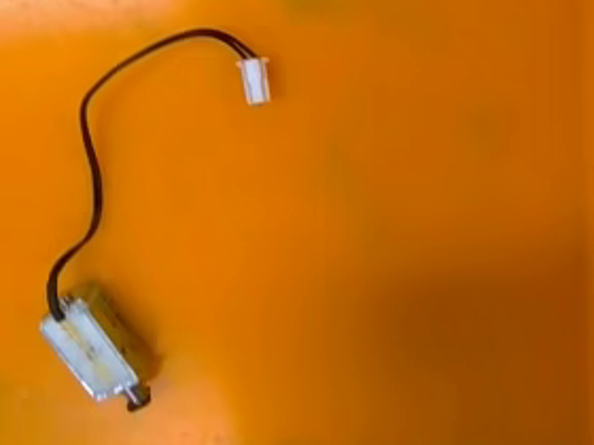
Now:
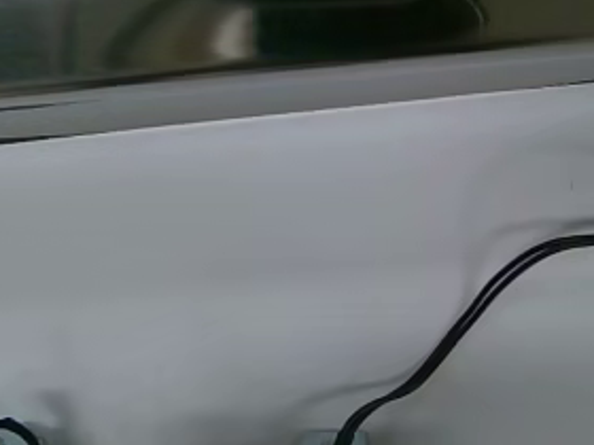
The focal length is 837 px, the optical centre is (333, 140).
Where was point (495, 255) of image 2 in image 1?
out of view
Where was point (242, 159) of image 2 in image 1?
out of view
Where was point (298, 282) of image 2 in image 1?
out of view
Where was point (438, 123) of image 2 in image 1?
out of view
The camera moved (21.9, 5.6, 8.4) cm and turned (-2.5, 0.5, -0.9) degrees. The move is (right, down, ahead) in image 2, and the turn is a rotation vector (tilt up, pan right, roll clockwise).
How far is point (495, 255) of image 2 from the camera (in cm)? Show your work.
Match in image 1: out of view, so can't triangulate
Estimated depth ≈ 11.1 cm
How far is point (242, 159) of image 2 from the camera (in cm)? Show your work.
Match in image 1: out of view, so can't triangulate
Estimated depth ≈ 10.7 cm
